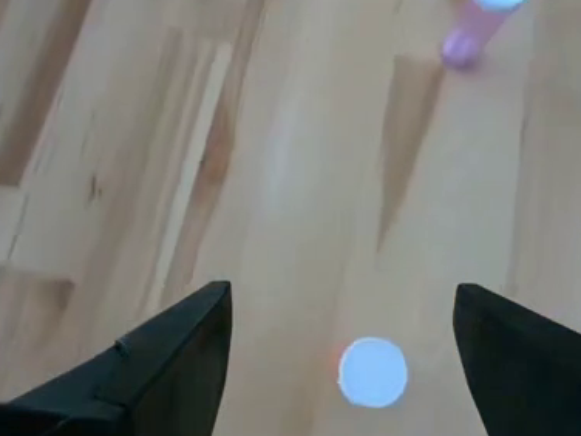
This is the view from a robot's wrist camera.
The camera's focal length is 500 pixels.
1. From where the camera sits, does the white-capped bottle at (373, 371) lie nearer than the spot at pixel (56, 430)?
No
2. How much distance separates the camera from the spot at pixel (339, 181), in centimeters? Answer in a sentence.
In camera coordinates, the spot at pixel (339, 181) has a depth of 28.0 cm.
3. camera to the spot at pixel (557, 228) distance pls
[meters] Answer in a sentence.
Seen from the camera, the spot at pixel (557, 228) lies at a depth of 0.281 m.
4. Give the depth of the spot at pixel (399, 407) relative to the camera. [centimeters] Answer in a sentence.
The distance between the lens and the spot at pixel (399, 407) is 25.5 cm.
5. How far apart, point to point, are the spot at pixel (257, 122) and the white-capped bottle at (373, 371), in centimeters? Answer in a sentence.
The segment joining the spot at pixel (257, 122) and the white-capped bottle at (373, 371) has a length of 15.6 cm.
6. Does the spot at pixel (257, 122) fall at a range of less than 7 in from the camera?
No
